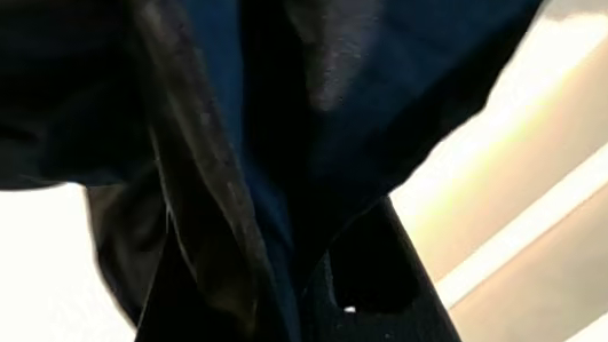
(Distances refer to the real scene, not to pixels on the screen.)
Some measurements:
Compute the norm of the vector from the spot at 539,257 to the spot at 467,318.
4.4 cm or so.
How far is the spot at 467,318 from me, looking through this camera?
I'd estimate 35.9 cm.
Find the depth of the spot at 605,17.
It's 34.4 cm away.
The spot at 539,257: less than 64 cm from camera? Yes or no?
Yes.
If I'm looking through this camera, how far away is the spot at 462,236?
Depth: 37.4 cm.
Tell me if the spot at 561,92 is nearer to the camera than 90 cm. Yes or no?
Yes.
What's the straight distance from the spot at 513,309 over to the spot at 561,92?
Roughly 10.3 cm in a straight line.
